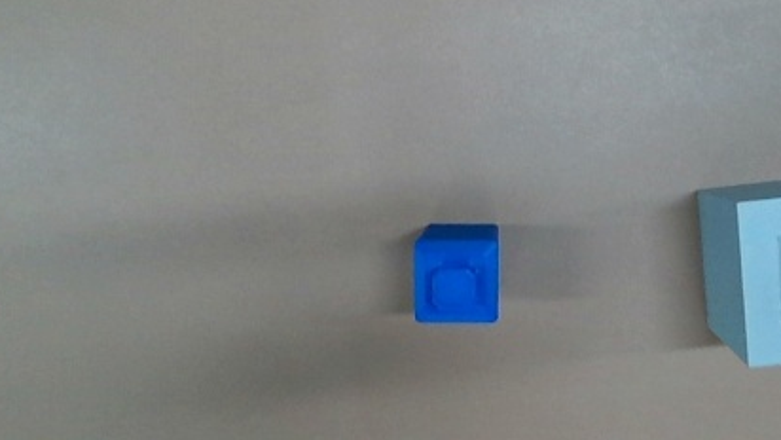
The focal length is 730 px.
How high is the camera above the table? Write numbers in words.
Forty-six centimetres.
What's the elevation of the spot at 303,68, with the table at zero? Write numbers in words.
Zero centimetres.
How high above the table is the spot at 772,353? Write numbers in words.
Eight centimetres.
